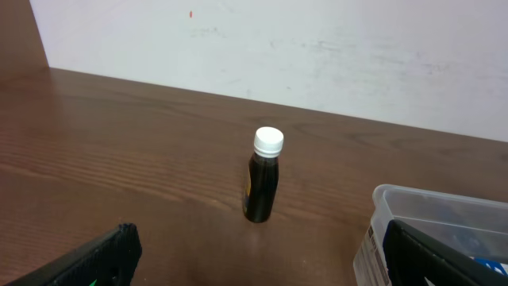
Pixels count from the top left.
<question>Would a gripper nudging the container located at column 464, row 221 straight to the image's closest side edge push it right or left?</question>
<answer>Right</answer>
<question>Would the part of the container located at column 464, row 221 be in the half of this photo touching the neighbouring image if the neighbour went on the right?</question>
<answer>Yes</answer>
